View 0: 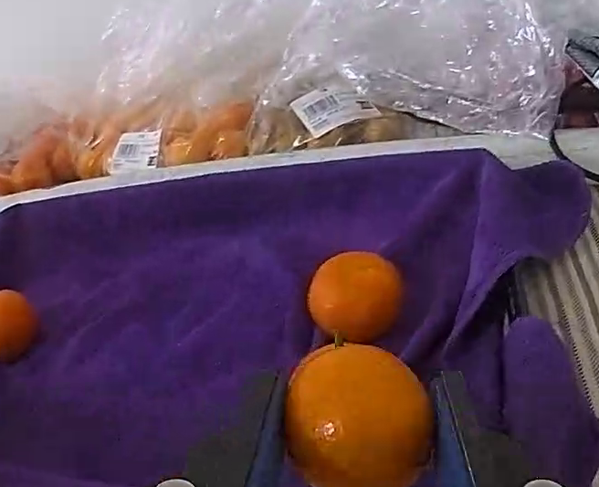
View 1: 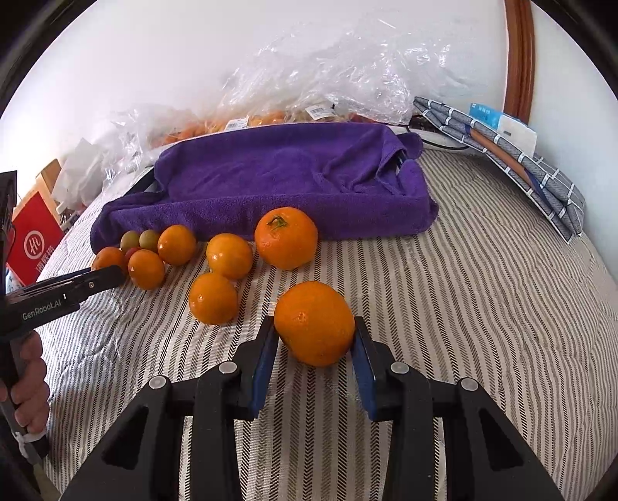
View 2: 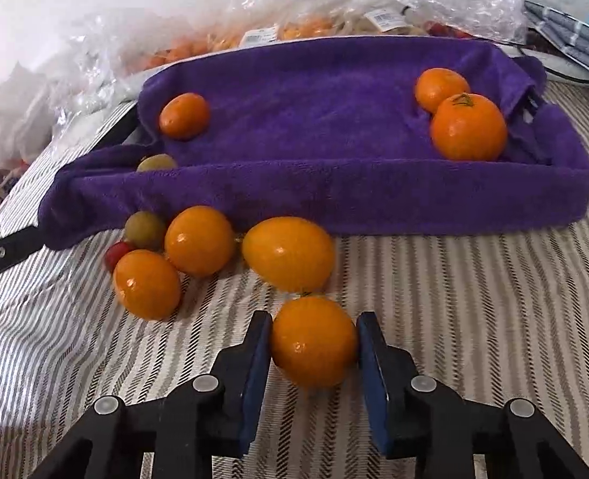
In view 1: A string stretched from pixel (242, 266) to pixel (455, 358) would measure 5.8 in.
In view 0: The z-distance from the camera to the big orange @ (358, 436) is 3.9 in.
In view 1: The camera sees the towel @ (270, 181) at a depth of 9.7 in.
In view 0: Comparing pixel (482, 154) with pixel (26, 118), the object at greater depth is pixel (26, 118).
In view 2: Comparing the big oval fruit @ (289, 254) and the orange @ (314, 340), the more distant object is the big oval fruit.
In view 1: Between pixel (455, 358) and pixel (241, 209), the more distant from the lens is pixel (241, 209).
